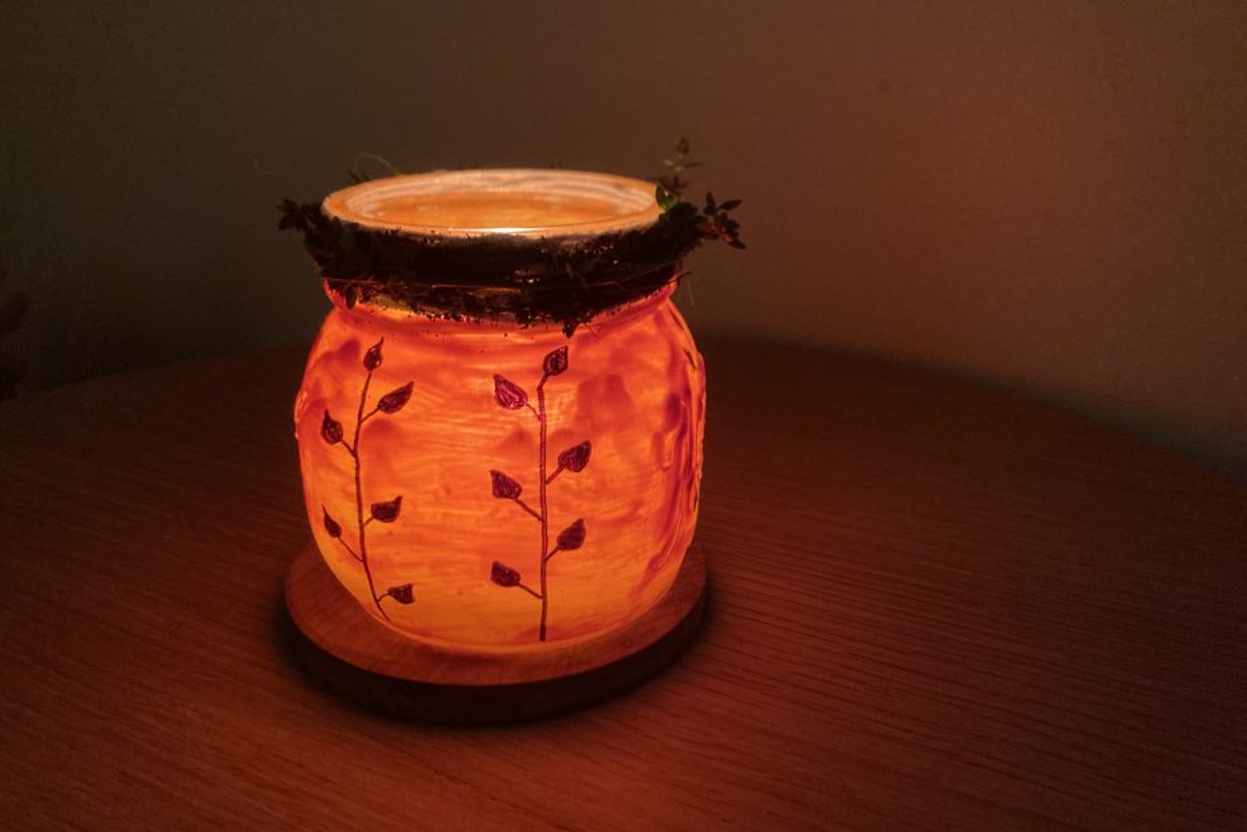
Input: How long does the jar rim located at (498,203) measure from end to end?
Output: 86 mm.
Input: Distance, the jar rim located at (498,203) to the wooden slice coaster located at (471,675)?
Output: 121 mm.
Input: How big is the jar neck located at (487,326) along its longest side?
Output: 75 mm.
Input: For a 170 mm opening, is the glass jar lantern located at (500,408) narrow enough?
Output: Yep.
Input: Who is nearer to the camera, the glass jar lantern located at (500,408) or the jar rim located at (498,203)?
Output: The glass jar lantern.
